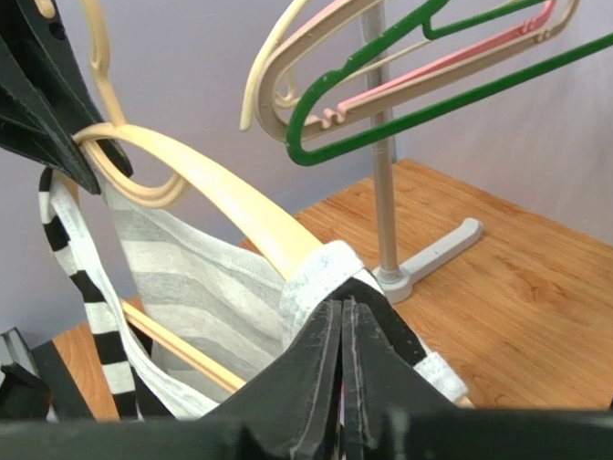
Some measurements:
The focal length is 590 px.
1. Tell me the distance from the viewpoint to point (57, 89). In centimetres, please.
~32.9 cm
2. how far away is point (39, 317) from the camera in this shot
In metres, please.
~0.919 m
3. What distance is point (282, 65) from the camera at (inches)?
~17.3 in
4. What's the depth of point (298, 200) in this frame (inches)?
~43.7 in
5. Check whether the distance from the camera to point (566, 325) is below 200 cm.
Yes
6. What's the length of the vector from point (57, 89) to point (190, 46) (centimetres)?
~60.2 cm
